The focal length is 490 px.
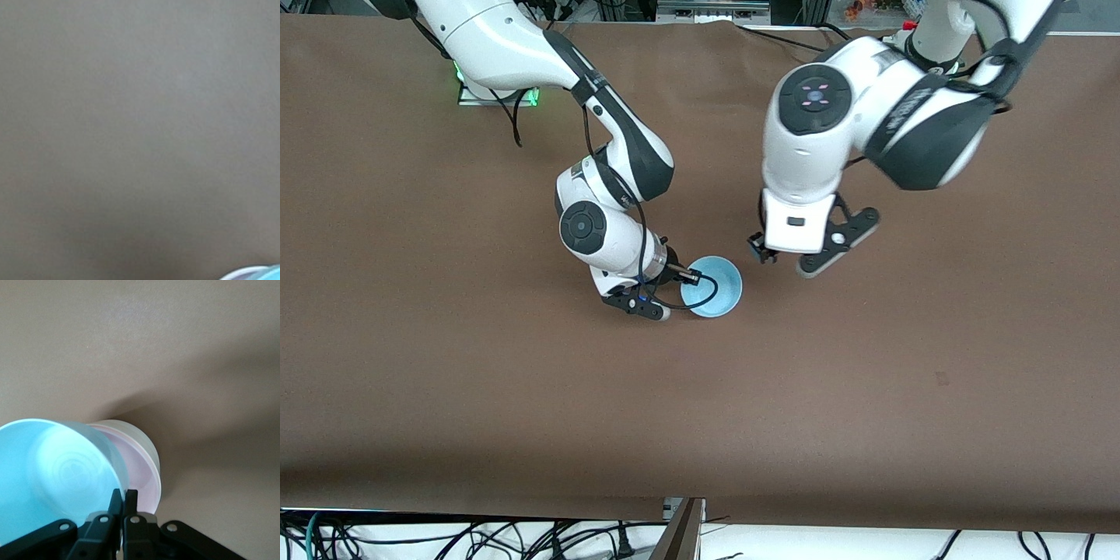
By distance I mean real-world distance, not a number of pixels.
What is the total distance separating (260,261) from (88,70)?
0.236 metres

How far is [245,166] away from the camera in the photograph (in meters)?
0.445

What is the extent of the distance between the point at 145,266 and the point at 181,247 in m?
0.038

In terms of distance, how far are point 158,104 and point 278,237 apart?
0.533ft

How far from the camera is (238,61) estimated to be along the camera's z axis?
44.6cm

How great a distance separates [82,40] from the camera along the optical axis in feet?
1.510

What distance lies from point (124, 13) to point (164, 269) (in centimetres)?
23.8

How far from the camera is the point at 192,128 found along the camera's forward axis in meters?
0.450

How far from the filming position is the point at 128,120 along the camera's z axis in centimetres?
45.6

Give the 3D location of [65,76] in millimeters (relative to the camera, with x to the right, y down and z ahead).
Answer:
(-68, -57, 462)

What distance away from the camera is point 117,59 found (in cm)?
45.7

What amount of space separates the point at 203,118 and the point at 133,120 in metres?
0.064

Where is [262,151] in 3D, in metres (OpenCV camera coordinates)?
(0.111, 0.010, 0.444)

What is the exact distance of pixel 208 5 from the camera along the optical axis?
448 mm

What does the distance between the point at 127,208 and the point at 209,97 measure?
126mm

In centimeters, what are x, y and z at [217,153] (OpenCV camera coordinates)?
(7.0, 1.2, 44.8)

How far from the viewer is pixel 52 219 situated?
464 millimetres

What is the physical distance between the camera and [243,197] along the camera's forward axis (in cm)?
44.5
